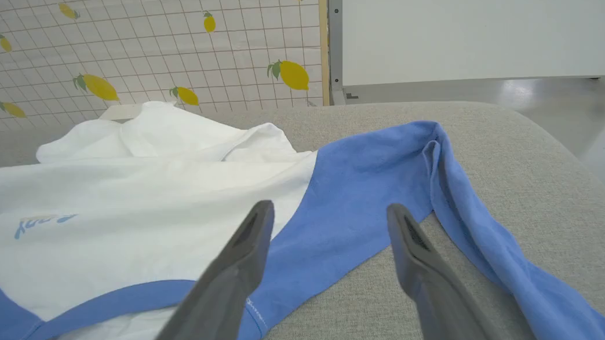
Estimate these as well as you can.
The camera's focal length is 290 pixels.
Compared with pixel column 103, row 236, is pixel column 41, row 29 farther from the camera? yes
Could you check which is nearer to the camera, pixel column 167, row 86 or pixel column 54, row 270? Comparing pixel column 167, row 86 and pixel column 54, row 270, the smaller distance from the camera belongs to pixel column 54, row 270.
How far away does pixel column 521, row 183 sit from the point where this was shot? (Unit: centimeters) Relative to the camera, pixel column 521, row 183 sits at a depth of 26.7 centimetres.
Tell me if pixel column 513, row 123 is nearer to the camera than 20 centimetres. no
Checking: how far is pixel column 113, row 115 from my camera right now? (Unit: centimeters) In this image, the depth of pixel column 113, row 115 is roughly 88.1 centimetres.
